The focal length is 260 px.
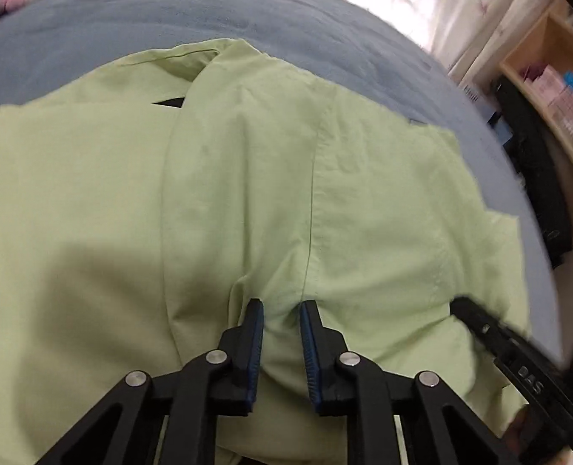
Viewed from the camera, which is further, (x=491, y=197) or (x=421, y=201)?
(x=491, y=197)

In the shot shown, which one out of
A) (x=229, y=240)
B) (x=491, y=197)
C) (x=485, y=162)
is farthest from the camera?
(x=485, y=162)

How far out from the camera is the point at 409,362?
11.4cm

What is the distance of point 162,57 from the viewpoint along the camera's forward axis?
0.160m

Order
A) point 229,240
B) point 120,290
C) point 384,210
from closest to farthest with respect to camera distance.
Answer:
point 120,290, point 229,240, point 384,210

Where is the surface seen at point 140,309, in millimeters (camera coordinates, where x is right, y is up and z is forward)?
(-59, -31, 91)

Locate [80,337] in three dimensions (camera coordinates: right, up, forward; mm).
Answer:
(-81, -41, 74)

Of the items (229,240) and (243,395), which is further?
(229,240)

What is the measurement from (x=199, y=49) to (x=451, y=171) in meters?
0.221

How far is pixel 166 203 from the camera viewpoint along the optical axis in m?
0.107

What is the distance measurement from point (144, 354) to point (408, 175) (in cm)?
17.6

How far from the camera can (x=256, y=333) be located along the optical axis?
8.7cm

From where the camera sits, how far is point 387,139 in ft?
0.536

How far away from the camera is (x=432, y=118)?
0.346 meters

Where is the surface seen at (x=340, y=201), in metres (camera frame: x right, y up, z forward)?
(0.027, 0.016, 0.132)

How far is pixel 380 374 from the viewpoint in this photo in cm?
6.6

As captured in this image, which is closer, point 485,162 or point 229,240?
point 229,240

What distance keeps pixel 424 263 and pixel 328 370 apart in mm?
97

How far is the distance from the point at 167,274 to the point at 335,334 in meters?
0.069

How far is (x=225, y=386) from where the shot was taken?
6.5cm

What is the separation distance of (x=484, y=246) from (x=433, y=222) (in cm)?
5.6

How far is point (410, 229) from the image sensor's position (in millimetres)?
140

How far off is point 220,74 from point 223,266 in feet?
0.424
